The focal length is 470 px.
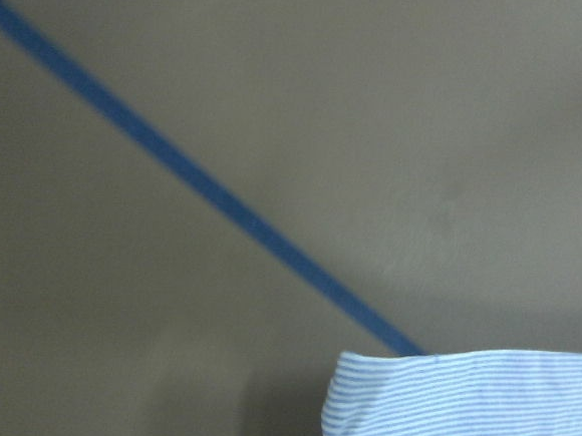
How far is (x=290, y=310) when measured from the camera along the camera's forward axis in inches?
8.18

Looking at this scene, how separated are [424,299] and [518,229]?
76 mm

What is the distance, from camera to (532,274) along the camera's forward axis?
0.257 m

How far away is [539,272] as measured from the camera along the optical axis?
25.9 cm

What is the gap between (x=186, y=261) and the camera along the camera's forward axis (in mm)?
197

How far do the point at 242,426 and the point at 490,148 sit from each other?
0.197m

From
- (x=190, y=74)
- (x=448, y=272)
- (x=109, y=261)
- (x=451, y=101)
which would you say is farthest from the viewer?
(x=451, y=101)

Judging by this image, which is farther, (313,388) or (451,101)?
(451,101)

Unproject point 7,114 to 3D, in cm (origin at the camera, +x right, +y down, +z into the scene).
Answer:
(-11.1, -4.0, 18.4)

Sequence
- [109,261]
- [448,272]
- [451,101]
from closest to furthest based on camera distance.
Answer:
1. [109,261]
2. [448,272]
3. [451,101]

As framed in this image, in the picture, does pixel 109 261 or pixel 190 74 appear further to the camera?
pixel 190 74

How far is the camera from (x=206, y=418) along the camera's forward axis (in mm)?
188

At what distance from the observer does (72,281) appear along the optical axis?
18.1 centimetres

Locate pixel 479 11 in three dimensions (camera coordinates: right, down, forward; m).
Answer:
(0.114, -0.126, 0.284)

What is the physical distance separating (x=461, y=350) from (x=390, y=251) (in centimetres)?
6.2

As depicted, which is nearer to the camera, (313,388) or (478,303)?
(313,388)

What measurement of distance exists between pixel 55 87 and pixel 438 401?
21.0cm

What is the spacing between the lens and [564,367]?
0.238 m

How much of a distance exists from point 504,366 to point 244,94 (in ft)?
0.588

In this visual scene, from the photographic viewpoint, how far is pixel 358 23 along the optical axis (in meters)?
0.250

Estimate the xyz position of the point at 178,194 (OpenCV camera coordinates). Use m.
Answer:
(-0.048, -0.010, 0.201)

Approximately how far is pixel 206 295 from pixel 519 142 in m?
0.201

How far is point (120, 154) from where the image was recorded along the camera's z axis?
196mm
